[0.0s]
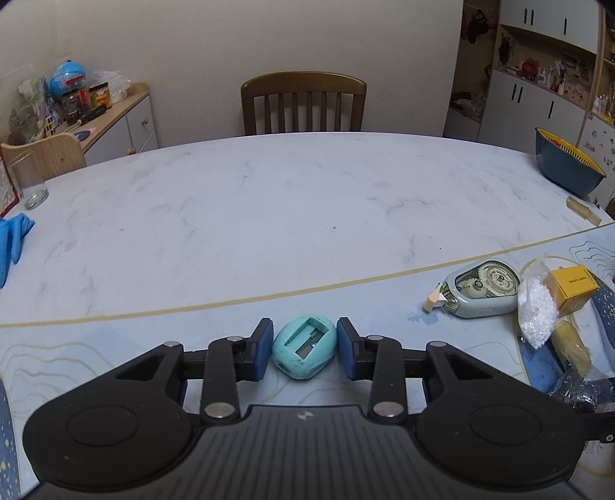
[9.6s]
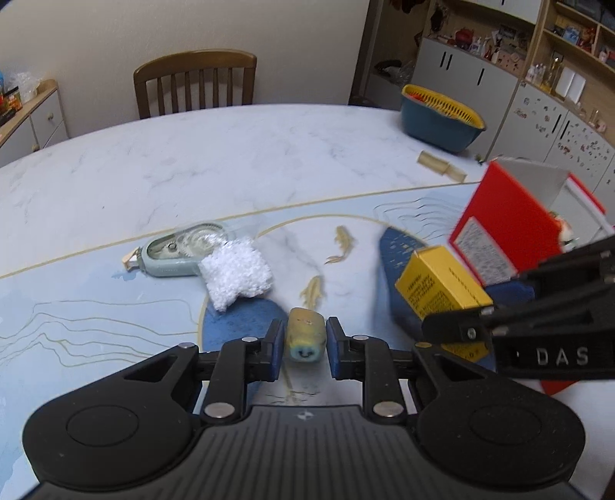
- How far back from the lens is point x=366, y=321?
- 21.6 cm
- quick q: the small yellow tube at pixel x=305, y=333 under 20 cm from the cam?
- yes
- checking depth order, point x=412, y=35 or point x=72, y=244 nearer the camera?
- point x=72, y=244
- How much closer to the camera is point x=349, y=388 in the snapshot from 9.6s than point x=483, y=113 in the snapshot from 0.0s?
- 187.7 cm
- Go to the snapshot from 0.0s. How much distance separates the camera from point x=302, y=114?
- 99.0 cm
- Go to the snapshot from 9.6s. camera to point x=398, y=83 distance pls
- 233.4 cm
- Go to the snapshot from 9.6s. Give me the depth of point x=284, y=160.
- 35.7 cm
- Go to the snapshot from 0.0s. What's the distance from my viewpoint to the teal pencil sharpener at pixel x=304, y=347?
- 14.3 cm
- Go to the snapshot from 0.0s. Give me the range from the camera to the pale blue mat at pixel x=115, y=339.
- 16.0 cm
